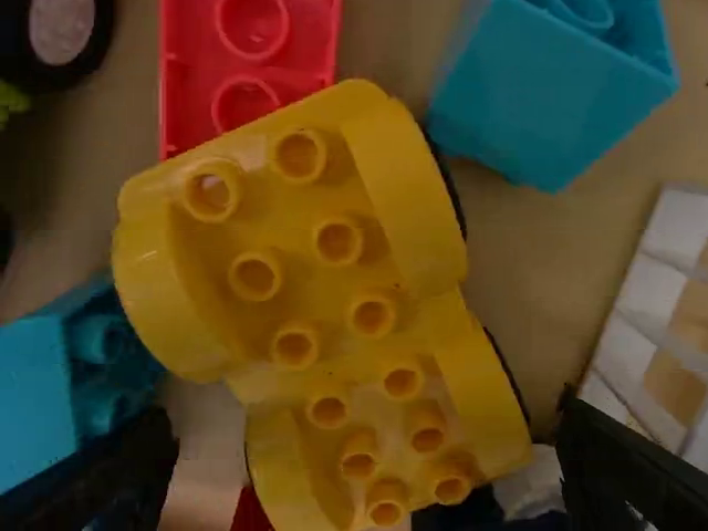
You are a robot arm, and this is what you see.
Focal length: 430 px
If you covered the half of the photo that does show the blue block at (548, 93), which half would stay visible, left or right?
Answer:
left
If the red block at (249, 56) had been mistakenly moved to exactly where the blue block at (548, 93) is, which way would it need to go back in the image, left or right?
Answer:
left
